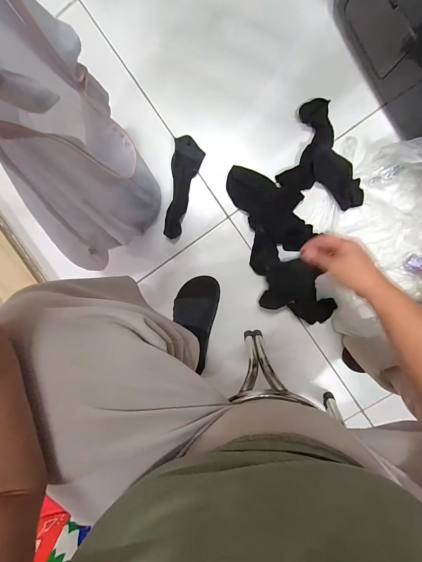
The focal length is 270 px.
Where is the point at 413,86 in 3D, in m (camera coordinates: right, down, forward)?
(0.437, -0.422, 0.586)

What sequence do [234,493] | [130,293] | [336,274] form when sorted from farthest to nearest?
[130,293]
[336,274]
[234,493]

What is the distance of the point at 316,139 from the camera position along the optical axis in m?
0.60

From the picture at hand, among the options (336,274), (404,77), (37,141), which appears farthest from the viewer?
(404,77)

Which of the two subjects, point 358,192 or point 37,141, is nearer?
point 37,141

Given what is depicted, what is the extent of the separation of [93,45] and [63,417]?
0.76m

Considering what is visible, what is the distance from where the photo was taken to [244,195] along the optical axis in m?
0.62

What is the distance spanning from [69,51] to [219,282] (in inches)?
18.94

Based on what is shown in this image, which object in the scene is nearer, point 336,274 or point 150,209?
point 336,274

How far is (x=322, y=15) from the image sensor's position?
569mm

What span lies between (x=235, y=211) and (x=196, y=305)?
0.24 m

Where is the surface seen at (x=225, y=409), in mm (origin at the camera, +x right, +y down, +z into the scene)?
(18, 165, 346)

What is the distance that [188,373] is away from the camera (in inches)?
13.61

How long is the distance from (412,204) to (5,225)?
961mm

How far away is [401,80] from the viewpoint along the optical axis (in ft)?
1.94

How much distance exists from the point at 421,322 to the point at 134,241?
572 millimetres

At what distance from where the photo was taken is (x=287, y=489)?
0.19 meters

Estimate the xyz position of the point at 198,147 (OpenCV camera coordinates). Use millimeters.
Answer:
(-28, -308, 623)

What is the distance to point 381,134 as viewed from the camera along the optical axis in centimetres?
59.7

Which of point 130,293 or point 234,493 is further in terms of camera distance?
point 130,293

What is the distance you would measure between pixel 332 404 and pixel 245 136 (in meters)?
0.66

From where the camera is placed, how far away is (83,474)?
0.25m

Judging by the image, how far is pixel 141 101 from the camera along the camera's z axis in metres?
0.62
